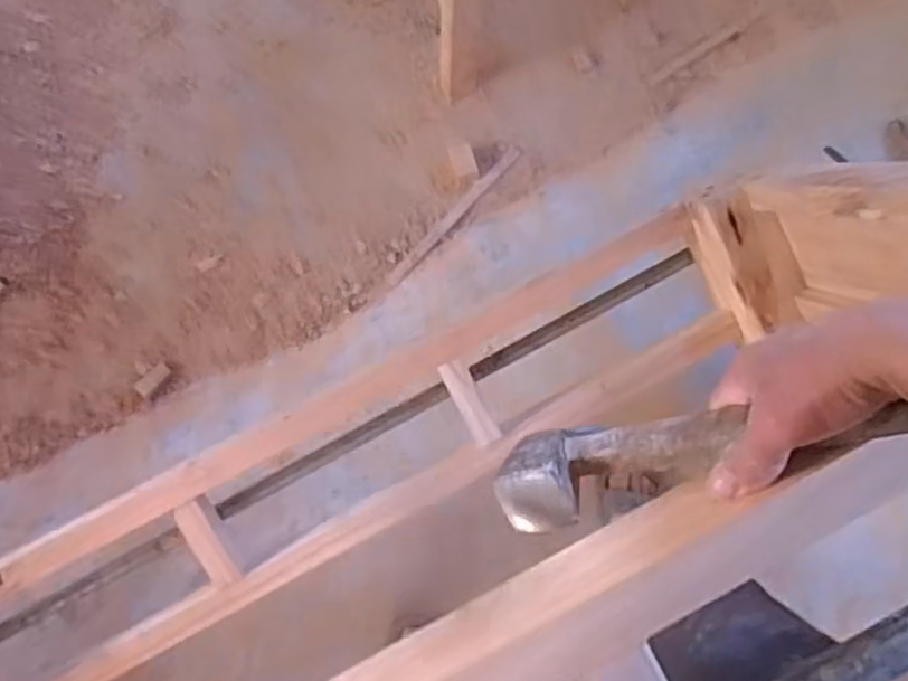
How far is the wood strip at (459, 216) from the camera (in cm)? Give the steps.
Opposite edges: (517, 148), (389, 286)
True span ~ 33.1 cm
Span in the image = sqrt((517 - 389)**2 + (286 - 148)**2) = 188 px
Focal length ~ 820 px
Distance from the camera = focal length * true span / span in the image = 820 * 33.1 / 188 = 144.4 cm
